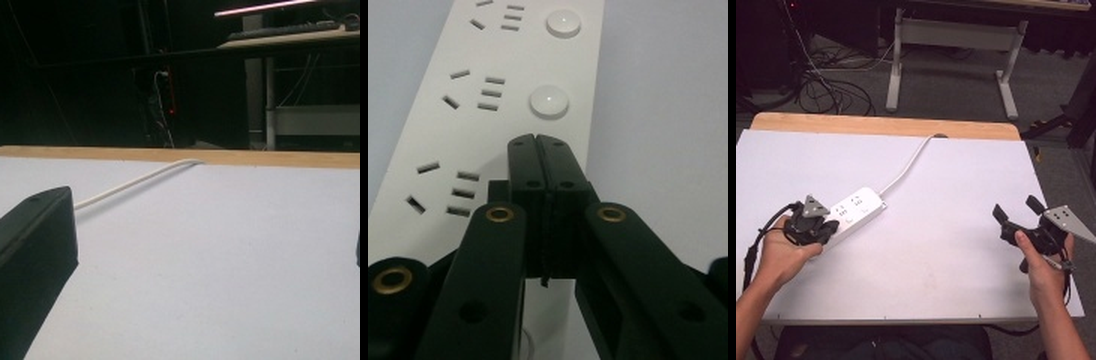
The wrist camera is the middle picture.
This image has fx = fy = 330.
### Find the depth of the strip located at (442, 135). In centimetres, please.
12 cm

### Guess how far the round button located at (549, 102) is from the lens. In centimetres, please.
12 cm

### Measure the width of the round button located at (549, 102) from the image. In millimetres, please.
14 mm

